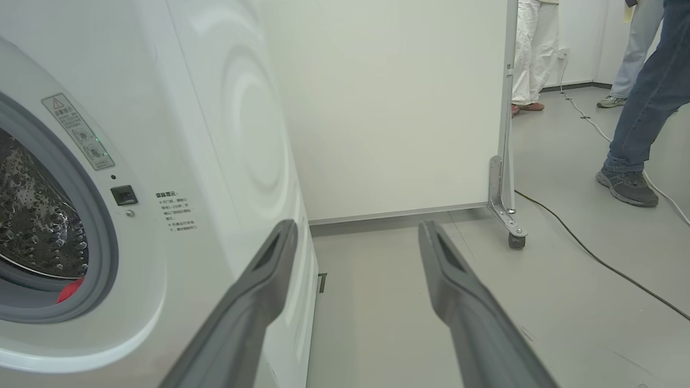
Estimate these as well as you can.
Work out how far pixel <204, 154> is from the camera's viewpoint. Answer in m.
0.332 metres.
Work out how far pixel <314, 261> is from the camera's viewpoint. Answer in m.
0.896 metres.
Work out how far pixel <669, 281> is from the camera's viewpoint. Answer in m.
0.697 metres.
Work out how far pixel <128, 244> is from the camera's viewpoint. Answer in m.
0.364 metres.
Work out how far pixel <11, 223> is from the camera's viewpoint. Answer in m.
0.465 metres.
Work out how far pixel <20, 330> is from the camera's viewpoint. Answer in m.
0.415 metres.
